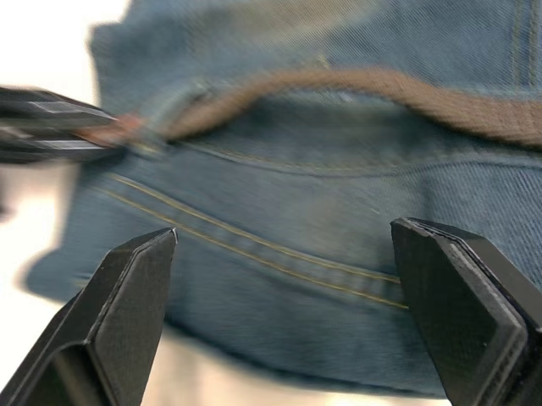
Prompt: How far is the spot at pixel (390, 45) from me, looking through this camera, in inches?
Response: 5.0

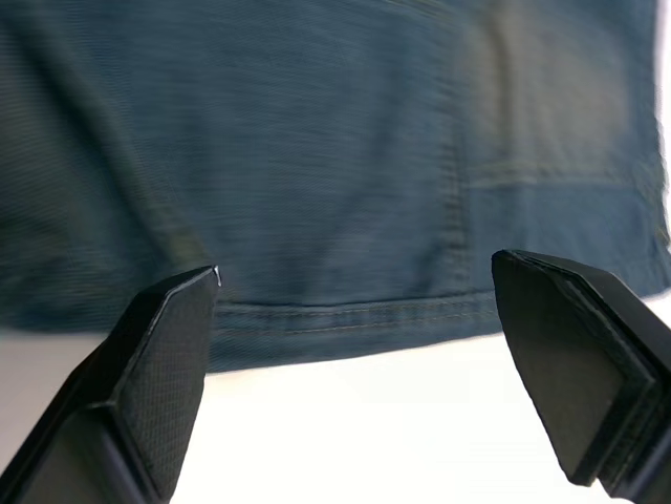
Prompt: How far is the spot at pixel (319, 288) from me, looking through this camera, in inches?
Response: 6.7

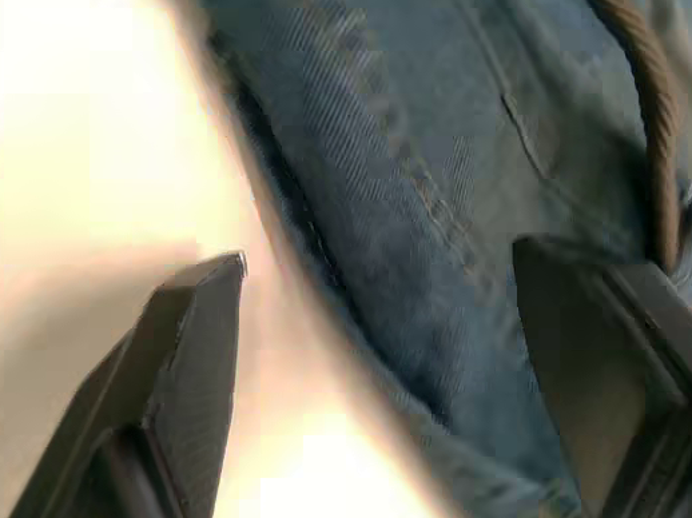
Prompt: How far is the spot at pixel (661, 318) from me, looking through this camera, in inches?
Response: 2.6

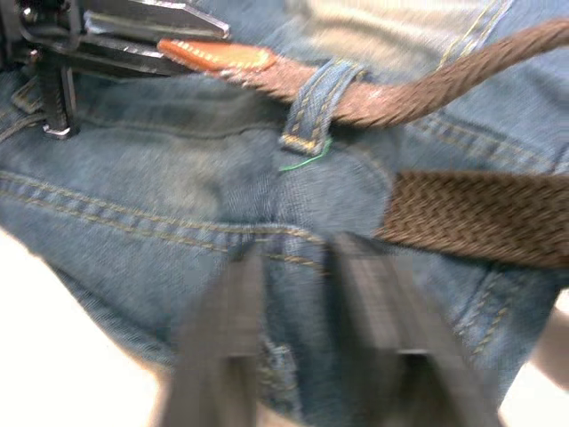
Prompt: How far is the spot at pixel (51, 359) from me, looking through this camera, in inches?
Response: 5.4

